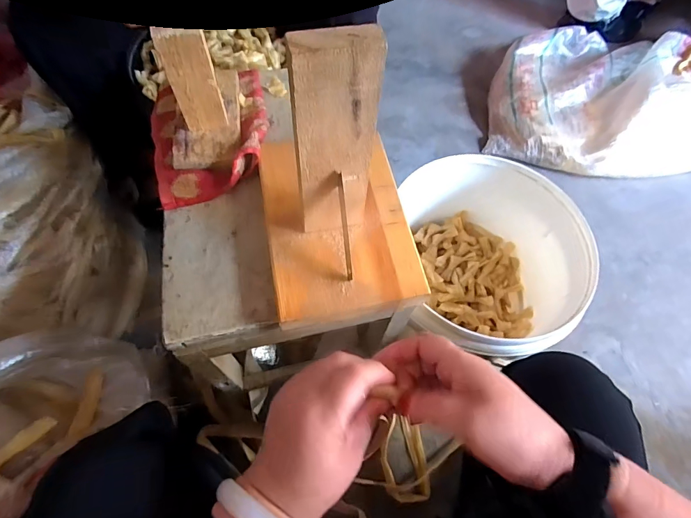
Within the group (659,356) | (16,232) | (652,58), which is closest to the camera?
(16,232)

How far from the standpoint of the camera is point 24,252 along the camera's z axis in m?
0.600

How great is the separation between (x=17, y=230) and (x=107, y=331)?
0.229 meters

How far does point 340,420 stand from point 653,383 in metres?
0.834

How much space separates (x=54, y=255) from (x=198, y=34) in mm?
460

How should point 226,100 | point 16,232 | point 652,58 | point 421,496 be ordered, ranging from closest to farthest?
point 226,100
point 16,232
point 421,496
point 652,58

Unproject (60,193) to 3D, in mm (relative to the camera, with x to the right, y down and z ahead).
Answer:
(-453, -104, 644)

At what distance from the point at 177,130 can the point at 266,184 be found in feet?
0.452

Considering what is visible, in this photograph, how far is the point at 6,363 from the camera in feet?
1.612

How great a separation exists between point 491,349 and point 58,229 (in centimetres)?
66.6

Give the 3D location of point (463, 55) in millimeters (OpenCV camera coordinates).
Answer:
(361, -622, 1237)

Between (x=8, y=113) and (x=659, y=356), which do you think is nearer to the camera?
(x=8, y=113)

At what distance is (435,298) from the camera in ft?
2.236

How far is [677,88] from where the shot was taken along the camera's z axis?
106.4 centimetres

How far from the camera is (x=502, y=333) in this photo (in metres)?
0.658

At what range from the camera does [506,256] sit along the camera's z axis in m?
0.728

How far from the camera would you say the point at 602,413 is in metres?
0.401

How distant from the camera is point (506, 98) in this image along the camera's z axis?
3.622 ft

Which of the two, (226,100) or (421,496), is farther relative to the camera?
(421,496)

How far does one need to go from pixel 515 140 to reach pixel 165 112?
2.896 feet

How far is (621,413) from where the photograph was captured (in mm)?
396

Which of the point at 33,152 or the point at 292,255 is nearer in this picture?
the point at 292,255

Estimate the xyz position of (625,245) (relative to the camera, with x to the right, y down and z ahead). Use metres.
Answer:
(0.667, -0.032, 0.964)
